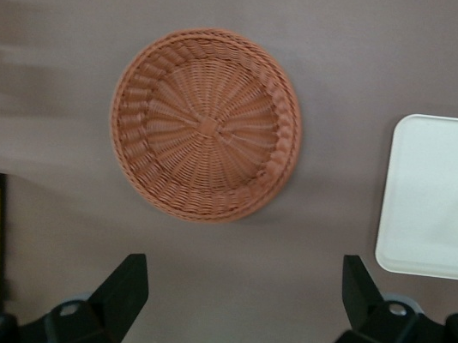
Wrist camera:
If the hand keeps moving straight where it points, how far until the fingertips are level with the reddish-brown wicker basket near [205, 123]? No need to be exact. 15 in
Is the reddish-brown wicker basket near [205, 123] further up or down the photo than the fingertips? Up
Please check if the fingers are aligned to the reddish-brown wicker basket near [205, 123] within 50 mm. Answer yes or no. No
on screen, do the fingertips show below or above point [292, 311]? Above
